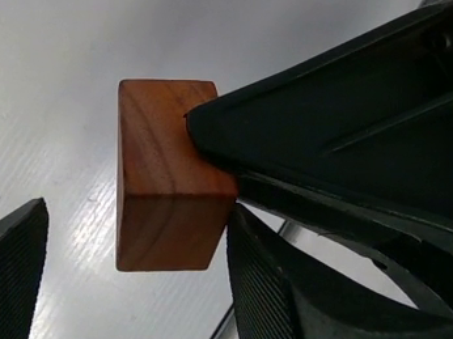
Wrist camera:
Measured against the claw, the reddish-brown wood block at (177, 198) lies right.
